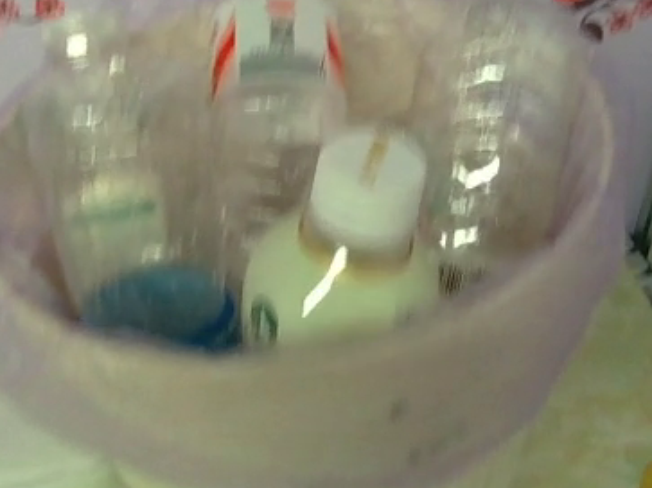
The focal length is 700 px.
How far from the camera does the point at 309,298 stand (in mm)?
204

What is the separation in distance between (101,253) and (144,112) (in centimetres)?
9.1

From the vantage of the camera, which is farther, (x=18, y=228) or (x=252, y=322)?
(x=18, y=228)

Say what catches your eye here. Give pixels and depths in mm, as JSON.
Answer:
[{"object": "red-labelled bottle", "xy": [272, 51], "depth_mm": 314}, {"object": "white-capped bottle", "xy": [347, 261], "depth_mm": 197}]

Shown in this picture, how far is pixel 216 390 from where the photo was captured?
0.674 feet

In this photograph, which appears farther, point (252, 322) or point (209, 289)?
point (209, 289)

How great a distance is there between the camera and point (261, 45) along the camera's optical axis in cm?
31.5

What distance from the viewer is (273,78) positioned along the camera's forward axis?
311 millimetres

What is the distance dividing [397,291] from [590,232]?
0.077 m

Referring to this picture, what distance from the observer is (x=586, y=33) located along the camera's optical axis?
1.784 ft

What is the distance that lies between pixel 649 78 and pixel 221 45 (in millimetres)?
400

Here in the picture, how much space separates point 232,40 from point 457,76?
10.9 cm

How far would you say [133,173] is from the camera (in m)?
0.300

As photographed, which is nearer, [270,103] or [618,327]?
[270,103]

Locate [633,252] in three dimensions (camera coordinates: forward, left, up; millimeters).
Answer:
(667, -282, -7)

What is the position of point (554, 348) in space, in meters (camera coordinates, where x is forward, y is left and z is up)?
(0.264, -0.083, -0.038)

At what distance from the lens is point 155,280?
0.282 metres

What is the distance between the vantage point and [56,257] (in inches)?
11.52
